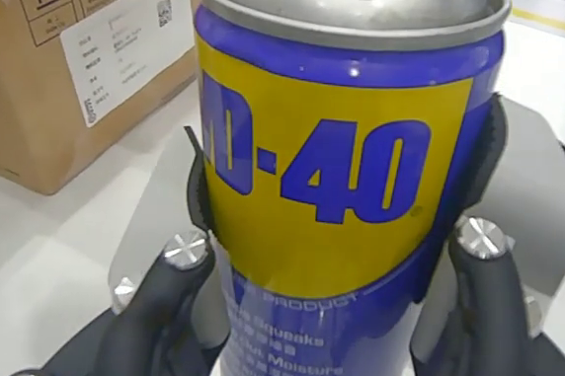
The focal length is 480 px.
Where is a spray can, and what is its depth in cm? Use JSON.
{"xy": [351, 39], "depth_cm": 7.5}
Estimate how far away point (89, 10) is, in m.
0.294
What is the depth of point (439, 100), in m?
0.081
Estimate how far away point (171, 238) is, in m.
0.090
